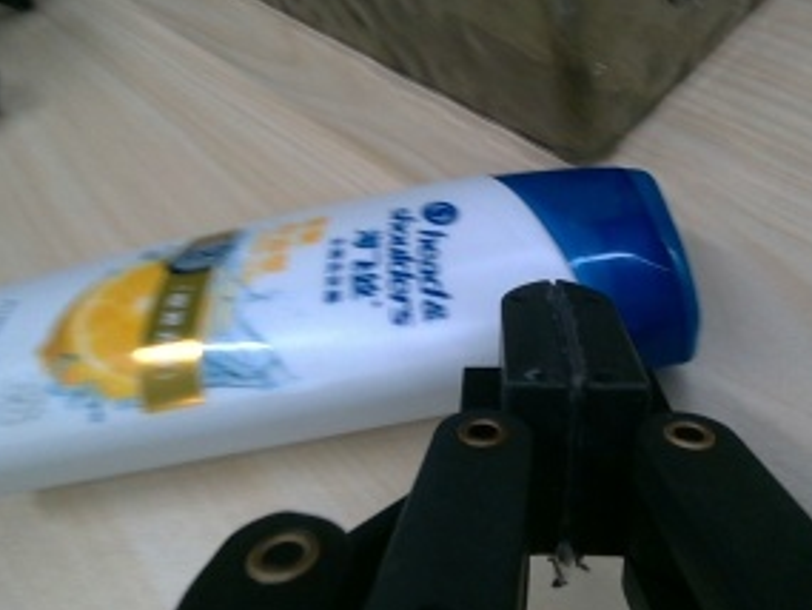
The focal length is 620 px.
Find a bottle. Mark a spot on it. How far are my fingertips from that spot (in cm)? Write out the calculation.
Where the fingertips would meet: at (538, 320), depth ≈ 11.2 cm
Bottle: at (294, 329), depth ≈ 12.6 cm
Forward = object depth - fingertip depth = 12.6 - 11.2 = 1.4 cm
Right of the fingertips ≈ -4.8 cm
Down from the fingertips ≈ 0.3 cm
Distance = √(forward² + right² + down²) = √(1.4² + (-4.8)² + 0.3²) = 5.0 cm
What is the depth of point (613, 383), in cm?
7.3
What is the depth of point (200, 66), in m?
0.244
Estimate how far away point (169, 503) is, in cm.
14.6
